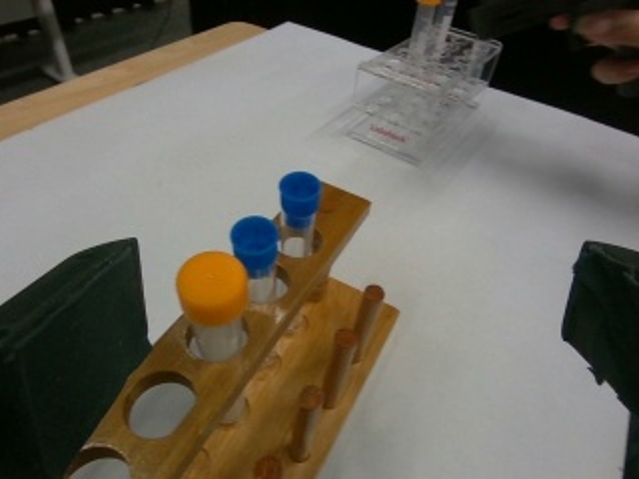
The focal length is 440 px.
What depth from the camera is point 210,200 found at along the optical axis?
0.34m

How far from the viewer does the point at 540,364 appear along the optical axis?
26.2 centimetres

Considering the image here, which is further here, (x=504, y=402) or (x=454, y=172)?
(x=454, y=172)

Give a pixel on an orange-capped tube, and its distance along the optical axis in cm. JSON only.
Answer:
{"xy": [216, 304], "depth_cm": 12.3}

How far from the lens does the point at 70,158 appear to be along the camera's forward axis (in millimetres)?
364

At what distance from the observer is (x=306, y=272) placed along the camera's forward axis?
185 mm

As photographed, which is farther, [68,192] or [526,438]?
[68,192]

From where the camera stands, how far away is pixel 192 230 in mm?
316

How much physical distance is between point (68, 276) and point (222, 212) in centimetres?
26.6

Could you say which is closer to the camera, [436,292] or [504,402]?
[504,402]

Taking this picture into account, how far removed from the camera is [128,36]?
6.682 ft

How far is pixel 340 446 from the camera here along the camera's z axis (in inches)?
8.58

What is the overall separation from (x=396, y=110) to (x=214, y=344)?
0.33 m

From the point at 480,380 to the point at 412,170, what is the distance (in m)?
0.20

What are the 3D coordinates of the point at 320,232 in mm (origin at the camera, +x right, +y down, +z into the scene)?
(0, -3, 204)

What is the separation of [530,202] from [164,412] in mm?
343

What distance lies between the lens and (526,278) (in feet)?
1.02

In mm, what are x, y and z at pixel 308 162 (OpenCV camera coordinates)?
(-10, -69, 391)
